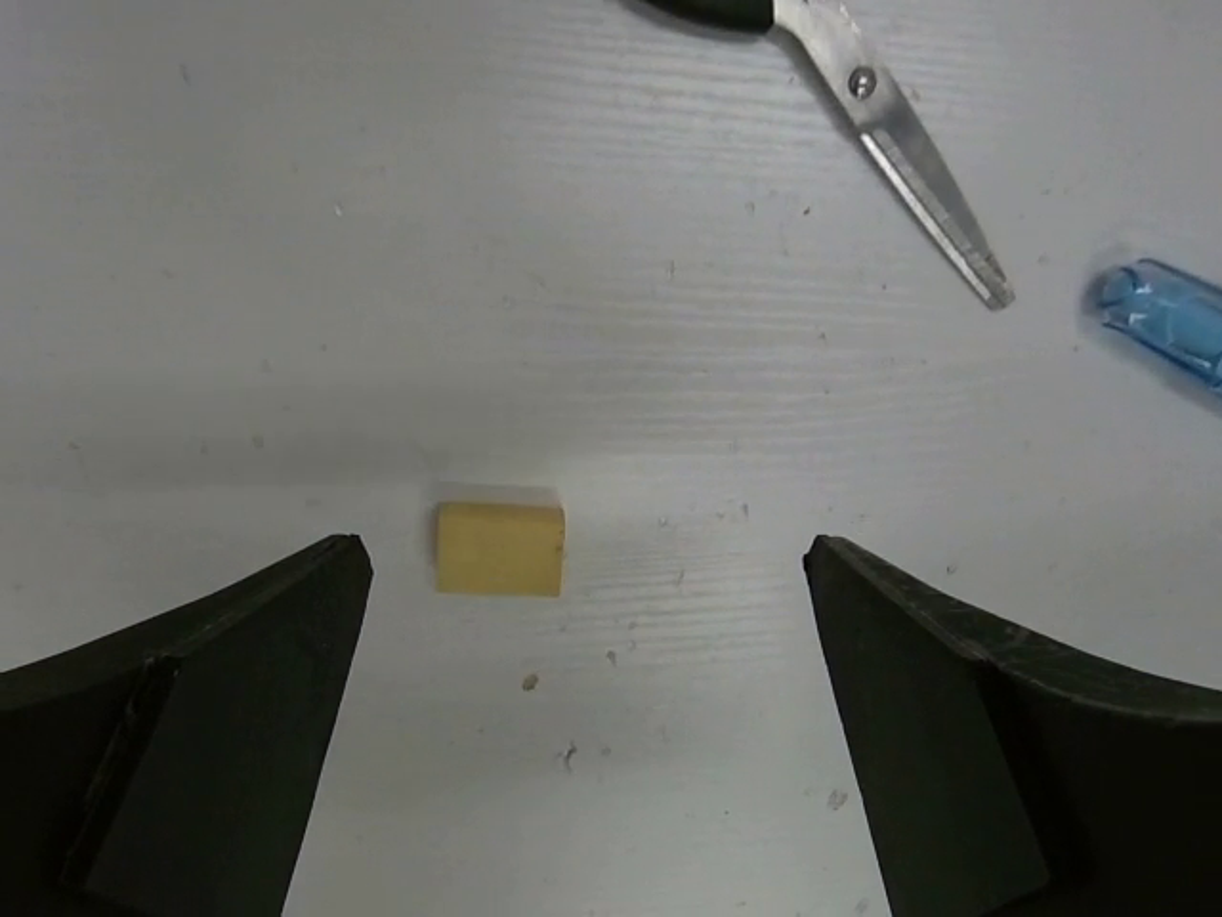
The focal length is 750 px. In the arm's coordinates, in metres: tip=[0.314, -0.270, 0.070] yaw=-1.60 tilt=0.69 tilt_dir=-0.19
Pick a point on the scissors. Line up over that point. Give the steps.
Scissors: pixel (892, 138)
Where the gripper would land: (568, 487)
Gap right in the image ≈ 0.083 m
Gap up in the image ≈ 0.089 m
Image right, in the arm's axes = (cos(yaw), sin(yaw)) = (cos(-1.60), sin(-1.60)) = (-0.029, -1.000)
Image up, in the arm's axes = (-sin(yaw), cos(yaw)) = (1.000, -0.029)
Move = gap right × image right + gap up × image up = 0.083 × (-0.029, -1.000) + 0.089 × (1.000, -0.029) = (0.087, -0.086) m
Target = tip + move = (0.314, -0.270) + (0.087, -0.086) = (0.401, -0.356) m
Length of the move = √(0.087² + (-0.086)²) = 0.122 m
Already lined up (within 0.02 m)? 0.122 ≥ 0.02, so no
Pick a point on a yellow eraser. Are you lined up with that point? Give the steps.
Yellow eraser: pixel (499, 549)
Where the gripper would land: (568, 487)
Gap right in the image ≈ -0.019 m
Gap up in the image ≈ -0.014 m
Image right, in the arm's axes = (cos(yaw), sin(yaw)) = (cos(-1.60), sin(-1.60)) = (-0.029, -1.000)
Image up, in the arm's axes = (-sin(yaw), cos(yaw)) = (1.000, -0.029)
Move = gap right × image right + gap up × image up = -0.019 × (-0.029, -1.000) + (-0.014) × (1.000, -0.029) = (-0.013, 0.019) m
Target = tip + move = (0.314, -0.270) + (-0.013, 0.019) = (0.301, -0.251) m
Length of the move = √((-0.013)² + 0.019²) = 0.023 m
Lined up (within 0.02 m)? 0.023 ≥ 0.02, so no
